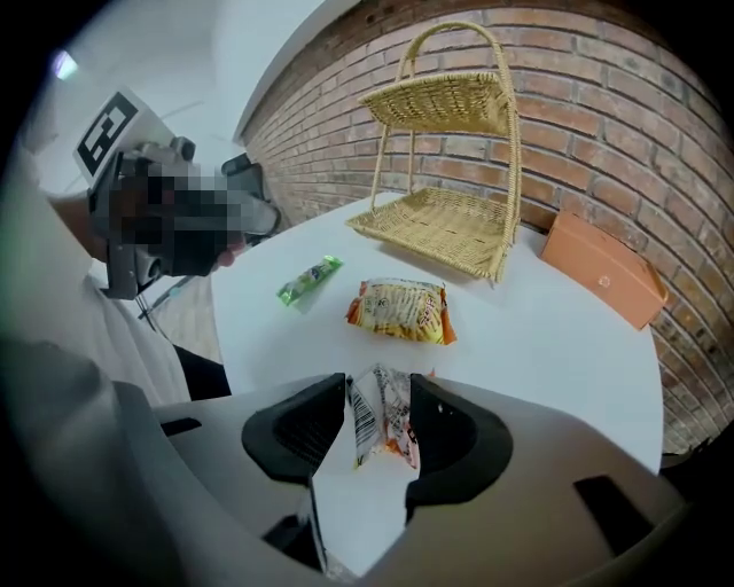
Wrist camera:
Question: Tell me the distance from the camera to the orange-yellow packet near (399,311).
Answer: It's roughly 15.4 centimeters from the lens.

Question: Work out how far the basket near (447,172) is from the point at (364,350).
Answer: I'd say 49.7 centimeters.

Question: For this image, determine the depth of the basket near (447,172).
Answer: Looks like 40.1 centimeters.

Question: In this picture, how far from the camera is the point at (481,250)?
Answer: Depth: 23.3 centimeters.

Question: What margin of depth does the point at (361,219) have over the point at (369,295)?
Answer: 12.2 centimeters, approximately.

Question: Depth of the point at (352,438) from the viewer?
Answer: Around 11.1 centimeters.

